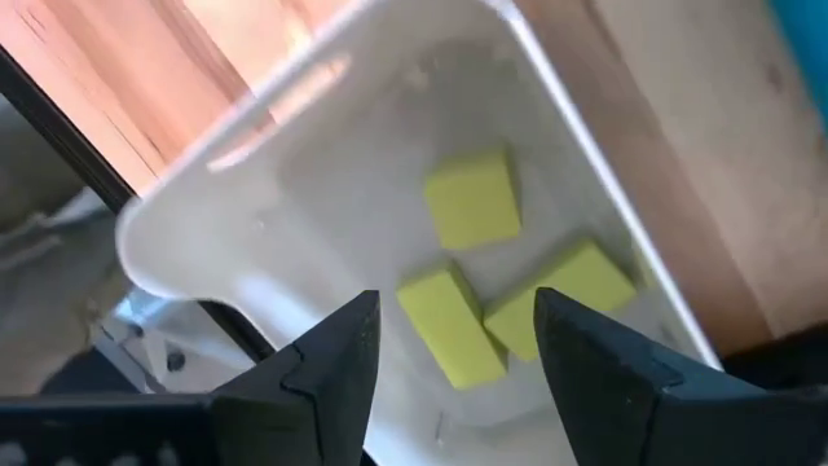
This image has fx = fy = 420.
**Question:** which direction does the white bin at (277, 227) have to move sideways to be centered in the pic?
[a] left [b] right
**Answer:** [b] right

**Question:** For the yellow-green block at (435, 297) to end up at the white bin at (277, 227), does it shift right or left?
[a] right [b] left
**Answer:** [b] left

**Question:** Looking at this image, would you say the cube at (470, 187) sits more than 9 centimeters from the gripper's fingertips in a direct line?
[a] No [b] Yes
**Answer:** [a] No

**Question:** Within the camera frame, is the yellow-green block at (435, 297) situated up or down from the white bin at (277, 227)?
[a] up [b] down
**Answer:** [b] down

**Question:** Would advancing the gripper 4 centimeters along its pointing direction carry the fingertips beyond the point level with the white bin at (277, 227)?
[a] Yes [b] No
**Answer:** [b] No

